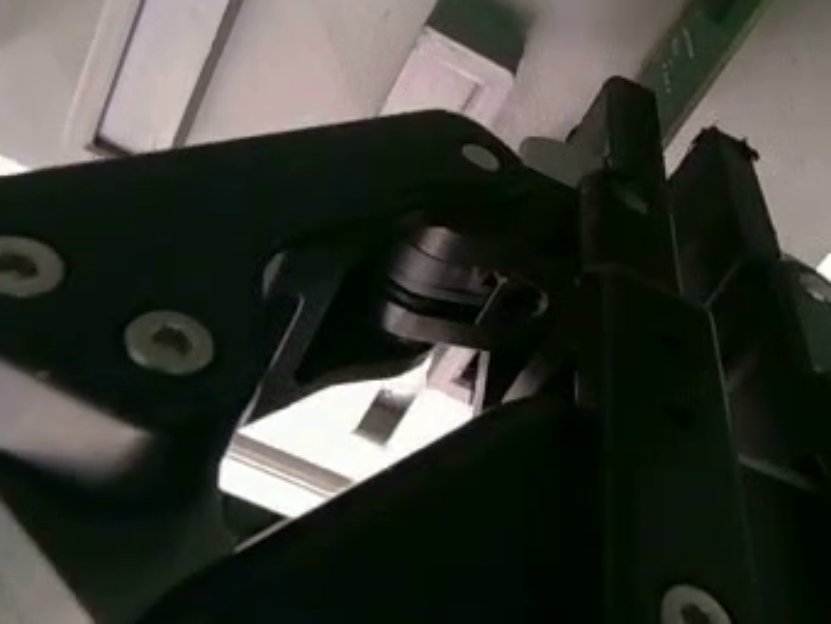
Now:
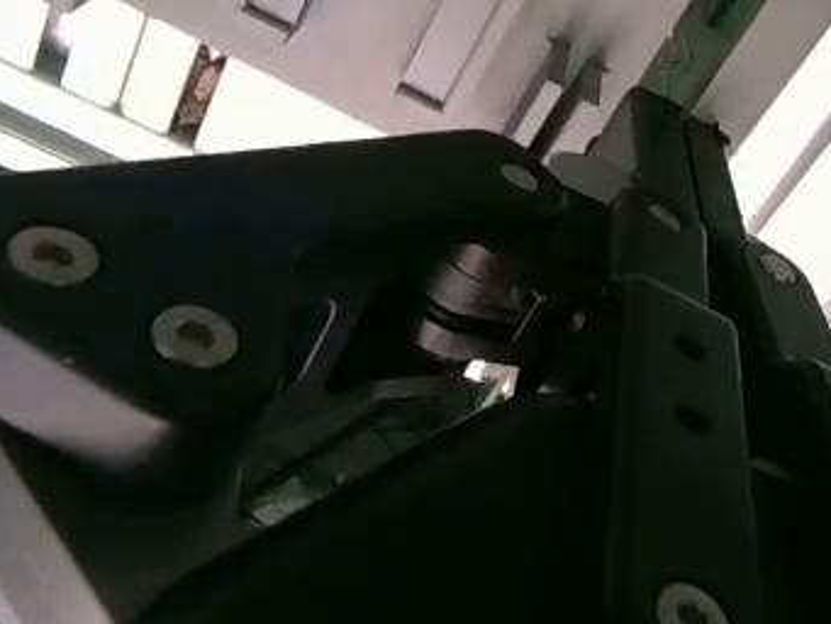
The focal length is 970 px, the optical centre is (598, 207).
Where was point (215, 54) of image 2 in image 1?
hidden
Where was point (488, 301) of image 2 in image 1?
moved
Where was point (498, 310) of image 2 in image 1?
moved
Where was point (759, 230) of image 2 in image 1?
hidden
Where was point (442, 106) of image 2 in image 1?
hidden
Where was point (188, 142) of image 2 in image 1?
hidden
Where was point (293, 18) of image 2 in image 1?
hidden
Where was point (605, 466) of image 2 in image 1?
on the gripper
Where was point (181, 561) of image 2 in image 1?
on the gripper
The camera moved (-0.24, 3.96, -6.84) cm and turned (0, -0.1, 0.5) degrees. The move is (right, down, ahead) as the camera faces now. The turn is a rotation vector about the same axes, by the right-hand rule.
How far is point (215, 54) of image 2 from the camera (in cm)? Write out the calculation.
In image 1: hidden, so can't triangulate
Depth ~ 27.3 cm
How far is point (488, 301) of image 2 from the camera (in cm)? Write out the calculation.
In image 1: it moved, so can't triangulate
Depth ~ 11.3 cm
